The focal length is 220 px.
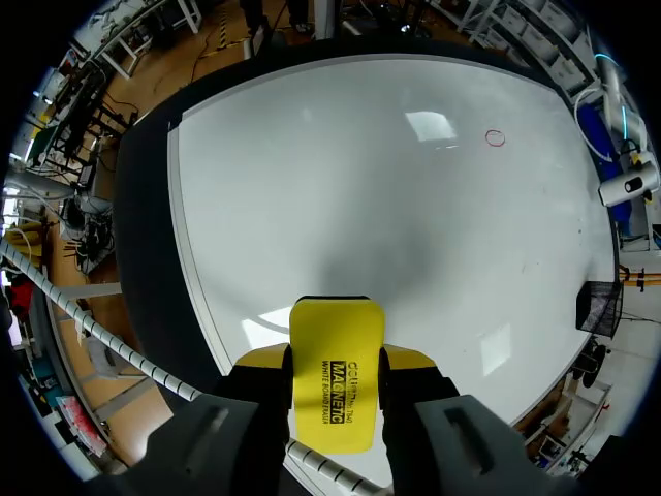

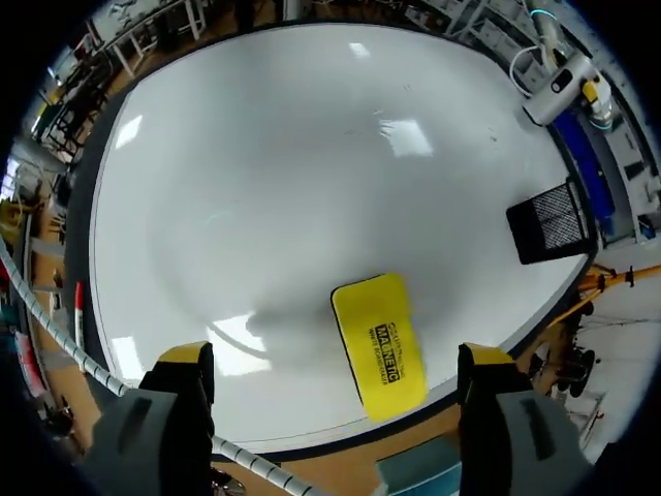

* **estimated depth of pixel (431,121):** 204 millimetres
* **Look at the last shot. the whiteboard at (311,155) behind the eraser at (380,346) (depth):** 45 millimetres
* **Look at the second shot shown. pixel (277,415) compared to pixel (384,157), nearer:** Pixel (277,415)
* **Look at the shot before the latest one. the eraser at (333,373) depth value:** 93 millimetres
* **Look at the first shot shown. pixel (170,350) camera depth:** 170 millimetres
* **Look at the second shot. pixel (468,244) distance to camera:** 183 millimetres
